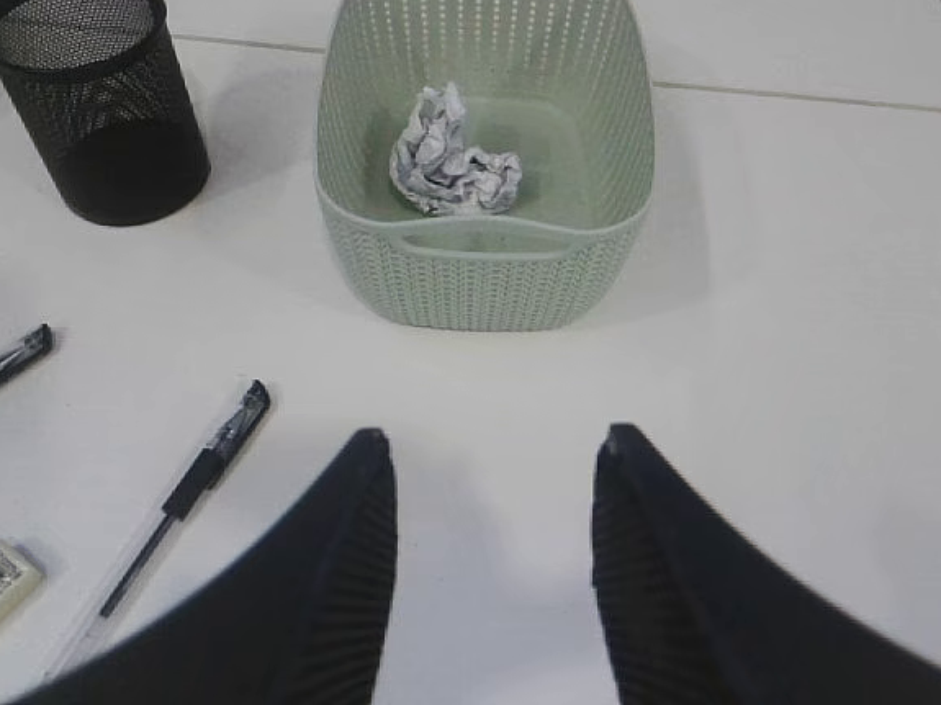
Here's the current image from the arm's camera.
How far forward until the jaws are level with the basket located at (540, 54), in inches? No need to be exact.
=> 16 in
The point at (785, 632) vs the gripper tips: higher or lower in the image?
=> lower
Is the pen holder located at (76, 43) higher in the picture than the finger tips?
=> yes
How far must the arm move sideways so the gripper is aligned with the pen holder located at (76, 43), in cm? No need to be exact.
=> 21 cm left
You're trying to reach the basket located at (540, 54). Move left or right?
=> right
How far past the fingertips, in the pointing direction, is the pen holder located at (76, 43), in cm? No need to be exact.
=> 35 cm
